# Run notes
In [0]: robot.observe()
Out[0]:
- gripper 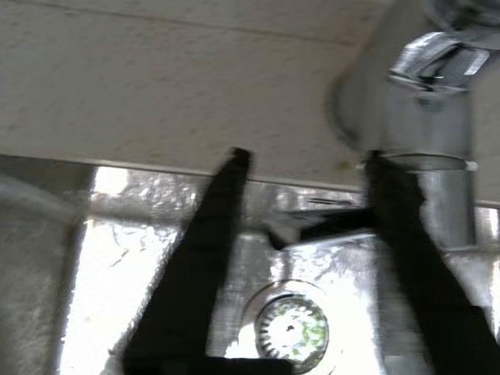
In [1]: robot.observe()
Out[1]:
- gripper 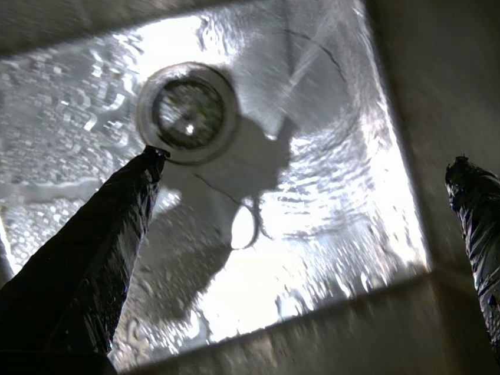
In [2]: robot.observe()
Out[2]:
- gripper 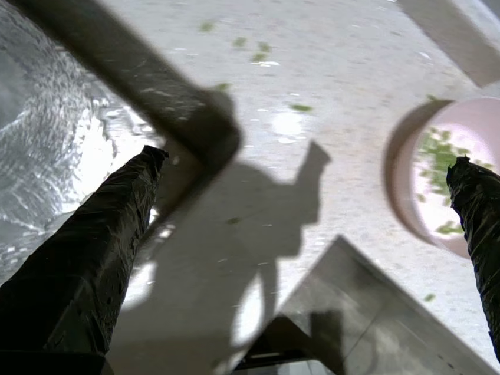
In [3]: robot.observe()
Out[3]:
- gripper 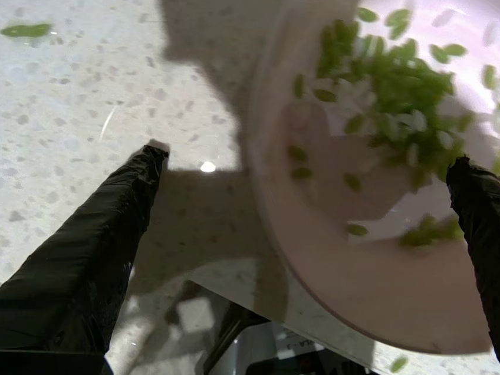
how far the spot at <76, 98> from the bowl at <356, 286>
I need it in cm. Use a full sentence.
The 3D distance between the spot at <76, 98> and the bowl at <356, 286> comes to 12.2 centimeters.

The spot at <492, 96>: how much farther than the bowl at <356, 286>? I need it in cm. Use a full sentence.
The offset in depth of the spot at <492, 96> relative to the bowl at <356, 286> is 2.0 centimeters.

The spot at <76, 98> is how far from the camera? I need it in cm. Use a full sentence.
The camera sees the spot at <76, 98> at a depth of 14.3 centimeters.

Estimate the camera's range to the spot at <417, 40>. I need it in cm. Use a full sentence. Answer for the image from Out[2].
From the lens, the spot at <417, 40> is about 32.0 centimeters away.

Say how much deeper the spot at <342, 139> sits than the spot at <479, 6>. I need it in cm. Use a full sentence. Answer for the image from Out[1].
Subtracting the depth of the spot at <479, 6> from that of the spot at <342, 139> gives 15.4 centimeters.

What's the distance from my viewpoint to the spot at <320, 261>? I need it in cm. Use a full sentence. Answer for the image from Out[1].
The depth of the spot at <320, 261> is 43.8 centimeters.

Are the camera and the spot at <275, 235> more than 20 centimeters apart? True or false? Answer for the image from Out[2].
true

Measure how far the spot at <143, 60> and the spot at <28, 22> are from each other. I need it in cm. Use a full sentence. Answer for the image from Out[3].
The distance of the spot at <143, 60> from the spot at <28, 22> is about 4.0 centimeters.

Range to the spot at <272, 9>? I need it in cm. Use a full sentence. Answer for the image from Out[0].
The range from the camera to the spot at <272, 9> is 21.6 centimeters.

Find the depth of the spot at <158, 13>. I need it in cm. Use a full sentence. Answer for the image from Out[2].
The spot at <158, 13> has a depth from the camera of 28.5 centimeters.

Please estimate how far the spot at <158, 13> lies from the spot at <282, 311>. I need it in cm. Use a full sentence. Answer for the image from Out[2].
The direct distance between the spot at <158, 13> and the spot at <282, 311> works out to 24.2 centimeters.

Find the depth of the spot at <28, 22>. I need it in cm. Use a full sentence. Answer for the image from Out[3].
Relative to the camera, the spot at <28, 22> sits at a depth of 13.8 centimeters.

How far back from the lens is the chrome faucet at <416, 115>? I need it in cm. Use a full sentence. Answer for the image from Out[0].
The chrome faucet at <416, 115> is at a depth of 14.3 centimeters.

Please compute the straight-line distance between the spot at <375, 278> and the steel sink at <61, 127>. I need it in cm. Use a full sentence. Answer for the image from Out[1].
As the crow flies, the spot at <375, 278> to the steel sink at <61, 127> is 39.5 centimeters.

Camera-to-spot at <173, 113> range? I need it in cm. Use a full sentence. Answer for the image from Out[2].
The spot at <173, 113> appears at a camera distance of 29.7 centimeters.

